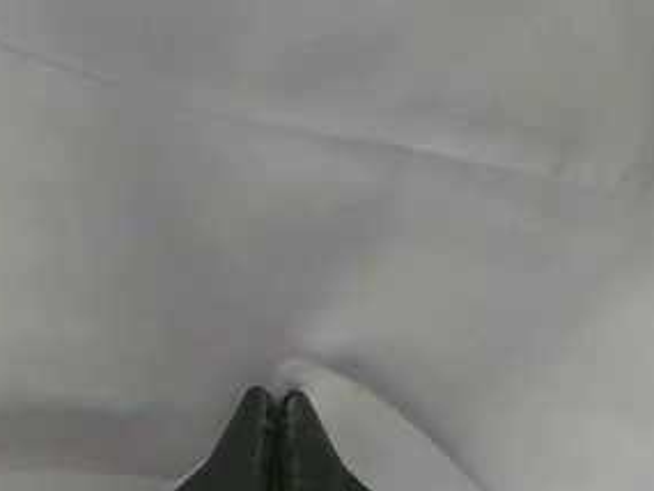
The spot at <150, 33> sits 13.1 centimeters from the camera.
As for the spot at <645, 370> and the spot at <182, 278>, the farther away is the spot at <645, 370>.
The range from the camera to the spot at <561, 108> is 15.2 centimeters.
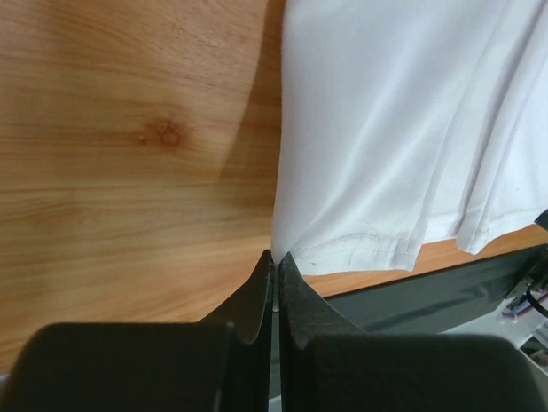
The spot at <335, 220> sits 15.9 centimeters from the camera.
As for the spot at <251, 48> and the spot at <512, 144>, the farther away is the spot at <512, 144>.
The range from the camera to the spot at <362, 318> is 27.8 centimeters.
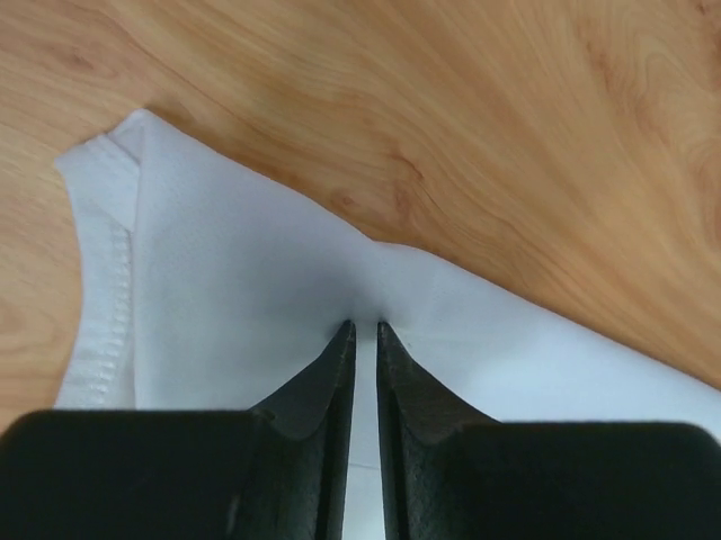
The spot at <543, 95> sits 14.3 centimeters from the camera.
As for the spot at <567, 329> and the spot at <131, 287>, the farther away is the spot at <567, 329>.
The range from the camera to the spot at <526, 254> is 16.5 centimeters.
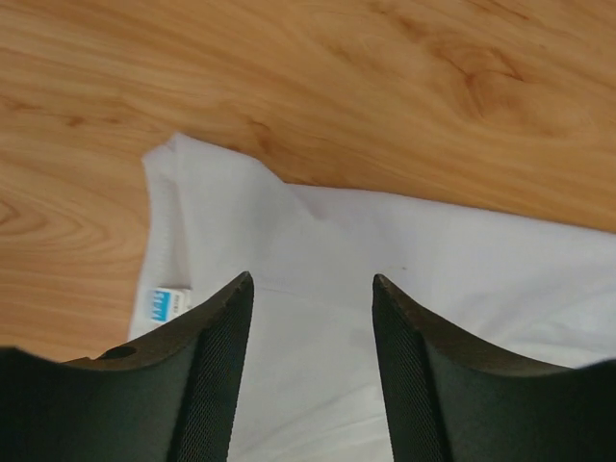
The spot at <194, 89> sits 24.0 centimeters from the camera.
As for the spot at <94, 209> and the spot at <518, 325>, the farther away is the spot at <518, 325>.
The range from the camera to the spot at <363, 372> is 27.3 centimeters.
